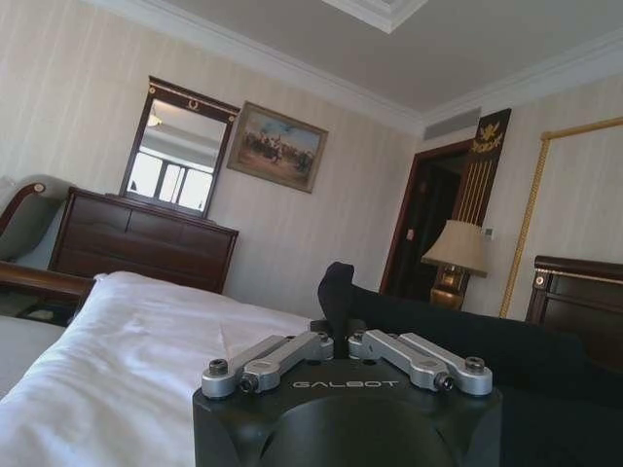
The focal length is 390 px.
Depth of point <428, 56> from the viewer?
284.7 cm.

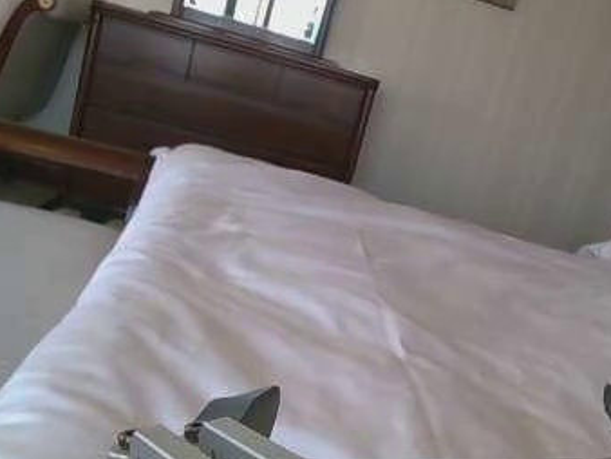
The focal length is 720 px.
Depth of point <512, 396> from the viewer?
64.7 cm.

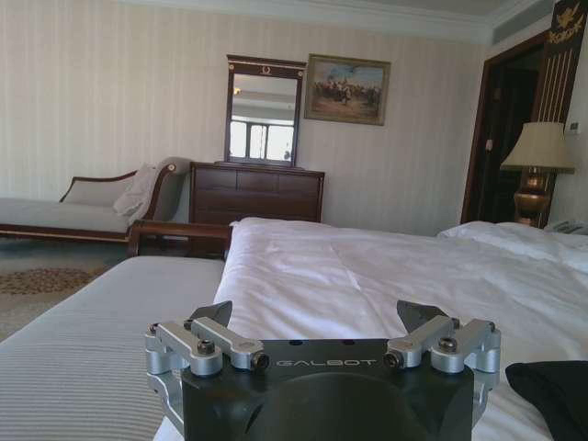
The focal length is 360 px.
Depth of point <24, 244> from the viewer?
314.6 cm.

